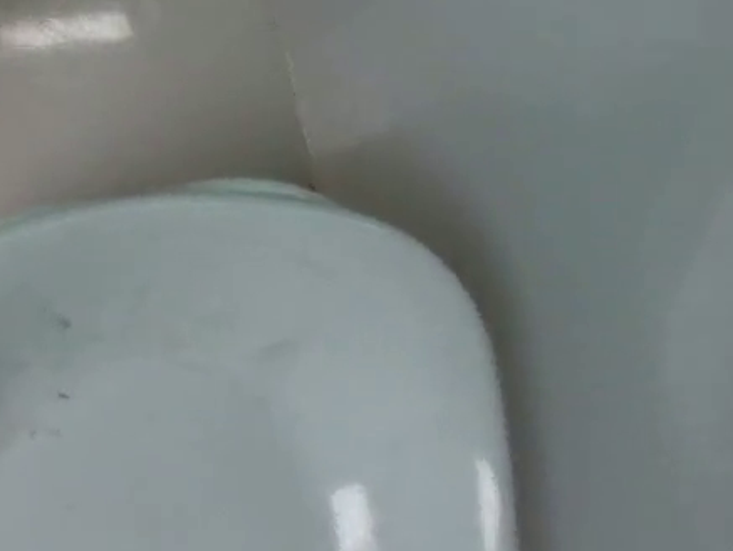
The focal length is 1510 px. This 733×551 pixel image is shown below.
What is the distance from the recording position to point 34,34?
0.993ft

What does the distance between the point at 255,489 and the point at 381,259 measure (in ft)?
0.161

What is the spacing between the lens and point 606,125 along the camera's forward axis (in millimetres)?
260

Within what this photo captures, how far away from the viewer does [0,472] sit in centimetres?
25.6

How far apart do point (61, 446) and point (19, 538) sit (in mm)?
17

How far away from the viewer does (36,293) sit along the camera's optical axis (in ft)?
0.815

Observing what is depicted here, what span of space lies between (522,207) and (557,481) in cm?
5.4

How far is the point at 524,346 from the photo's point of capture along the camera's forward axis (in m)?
0.294

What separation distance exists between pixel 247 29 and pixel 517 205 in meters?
0.079

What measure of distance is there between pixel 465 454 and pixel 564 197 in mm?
50

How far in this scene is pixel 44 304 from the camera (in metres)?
0.250

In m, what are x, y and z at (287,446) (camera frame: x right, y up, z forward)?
(-0.015, -0.032, 0.281)

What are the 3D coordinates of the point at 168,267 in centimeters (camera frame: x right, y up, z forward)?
(-3.4, 0.1, 25.9)

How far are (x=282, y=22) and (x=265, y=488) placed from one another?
0.107 metres

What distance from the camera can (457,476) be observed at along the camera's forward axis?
27.8 cm

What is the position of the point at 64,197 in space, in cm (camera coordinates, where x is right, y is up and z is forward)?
(-6.1, 1.6, 30.3)

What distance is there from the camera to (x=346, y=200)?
33.3cm

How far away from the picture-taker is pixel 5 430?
0.255m
